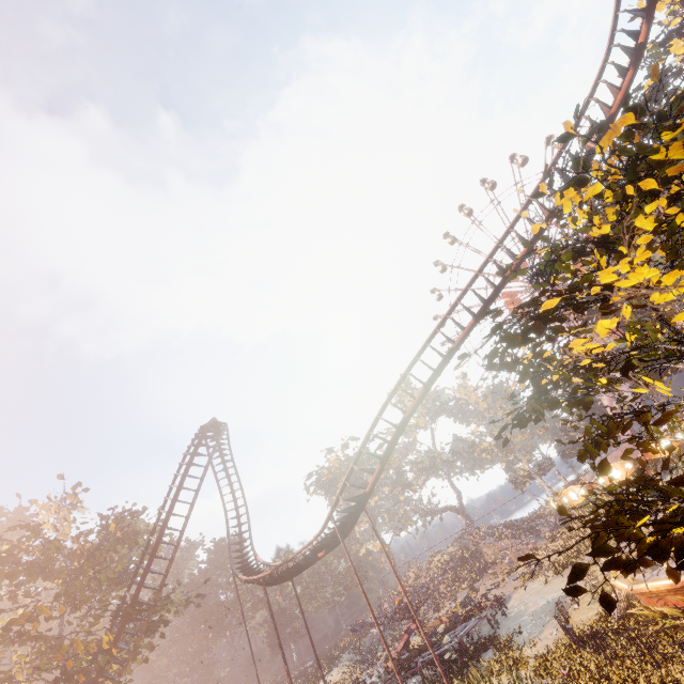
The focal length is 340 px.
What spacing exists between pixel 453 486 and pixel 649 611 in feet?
181

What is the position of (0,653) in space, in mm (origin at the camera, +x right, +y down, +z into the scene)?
(-20655, 18845, 20688)

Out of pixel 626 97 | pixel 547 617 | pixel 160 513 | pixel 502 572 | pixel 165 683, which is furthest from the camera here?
pixel 165 683

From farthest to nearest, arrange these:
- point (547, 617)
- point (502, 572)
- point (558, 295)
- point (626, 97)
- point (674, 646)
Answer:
point (502, 572) > point (547, 617) > point (674, 646) > point (626, 97) > point (558, 295)

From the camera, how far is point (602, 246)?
400 centimetres

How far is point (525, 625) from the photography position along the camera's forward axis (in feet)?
68.5

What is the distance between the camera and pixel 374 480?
17.8 meters

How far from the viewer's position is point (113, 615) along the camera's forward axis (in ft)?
74.4

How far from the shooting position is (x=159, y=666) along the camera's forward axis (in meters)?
76.7

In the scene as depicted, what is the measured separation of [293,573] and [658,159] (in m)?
27.5

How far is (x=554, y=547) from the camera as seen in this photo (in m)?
39.1

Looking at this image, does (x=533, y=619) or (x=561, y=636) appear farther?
(x=533, y=619)

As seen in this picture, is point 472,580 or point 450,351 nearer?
point 450,351

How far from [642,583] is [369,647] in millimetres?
44582

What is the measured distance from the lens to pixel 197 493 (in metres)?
25.8

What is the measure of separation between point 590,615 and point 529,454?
70.9m

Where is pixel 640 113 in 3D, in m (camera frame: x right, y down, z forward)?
(2.97, -2.27, 3.40)

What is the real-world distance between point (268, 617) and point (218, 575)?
19616mm

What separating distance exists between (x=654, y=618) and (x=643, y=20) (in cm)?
2567

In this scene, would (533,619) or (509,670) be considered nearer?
(509,670)

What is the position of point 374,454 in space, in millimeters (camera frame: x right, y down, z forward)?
(1695, 5862, 17781)

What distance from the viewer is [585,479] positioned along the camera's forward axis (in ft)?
62.2

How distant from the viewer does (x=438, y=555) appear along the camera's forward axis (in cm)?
5634
